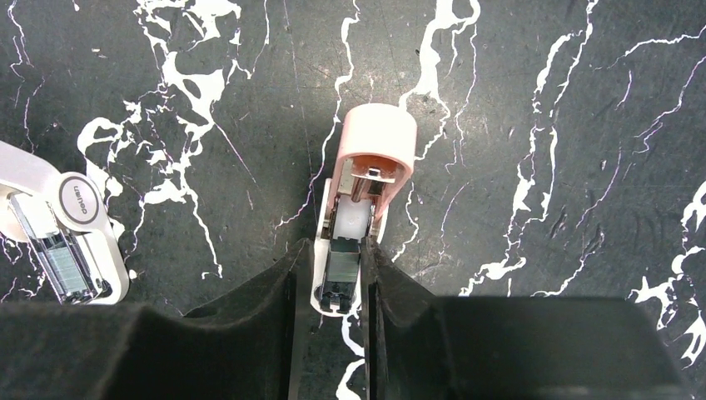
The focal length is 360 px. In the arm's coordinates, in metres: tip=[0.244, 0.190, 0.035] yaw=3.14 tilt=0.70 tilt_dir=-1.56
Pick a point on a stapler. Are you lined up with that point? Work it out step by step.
Stapler: at (52, 208)
Going straight down, the gripper lands at: (334, 244)
Offset right in the picture ≈ -0.112 m
Offset up in the picture ≈ 0.018 m
Picture right, in the arm's axes = (cos(yaw), sin(yaw)) = (cos(3.14), sin(3.14)) = (-1.000, 0.002)
Picture up, in the arm's axes = (-sin(yaw), cos(yaw)) = (-0.002, -1.000)
Move = offset right × picture right + offset up × picture up = -0.112 × (-1.000, 0.002) + 0.018 × (-0.002, -1.000) = (0.112, -0.018) m
Goal = tip + move = (0.244, 0.190) + (0.112, -0.018) = (0.356, 0.172) m
Distance to move = √(0.112² + (-0.018)²) = 0.113 m
Lined up (within 0.02 m)? 0.113 ≥ 0.02, so no
